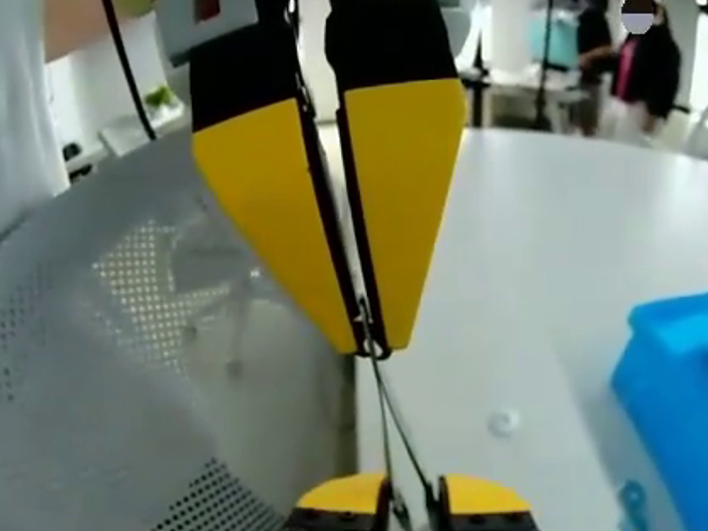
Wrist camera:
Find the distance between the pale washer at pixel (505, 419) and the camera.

16.5cm.

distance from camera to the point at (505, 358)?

20.0cm.

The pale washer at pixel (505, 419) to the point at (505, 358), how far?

4.5cm.

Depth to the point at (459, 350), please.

21.1cm.

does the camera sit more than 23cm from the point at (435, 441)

No.

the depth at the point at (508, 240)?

31.3cm.

